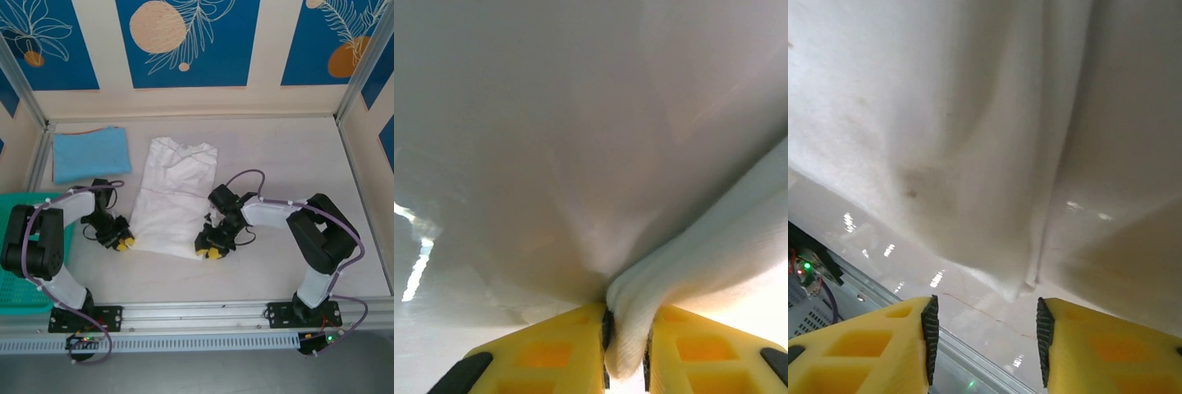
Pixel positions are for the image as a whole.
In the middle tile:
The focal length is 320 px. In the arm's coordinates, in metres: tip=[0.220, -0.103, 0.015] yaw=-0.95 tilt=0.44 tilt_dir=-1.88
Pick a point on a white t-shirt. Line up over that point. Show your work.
White t-shirt: at (744, 238)
Where the gripper would land: (626, 316)
Offset right in the image ≈ 0.025 m
Offset up in the image ≈ 0.035 m
Image right, in the arm's axes = (cos(yaw), sin(yaw)) = (cos(-0.95), sin(-0.95)) = (0.582, -0.813)
Image up, in the arm's axes = (-sin(yaw), cos(yaw)) = (0.813, 0.582)
Move = offset right · image right + offset up · image up = 0.025 · (0.582, -0.813) + 0.035 · (0.813, 0.582) = (0.043, 0.000) m
Goal = tip + move = (0.220, -0.103) + (0.043, 0.000) = (0.263, -0.103) m
Distance to move = √(0.043² + 0.000²) = 0.043 m
Already lined up (within 0.02 m)? 0.043 ≥ 0.02, so no
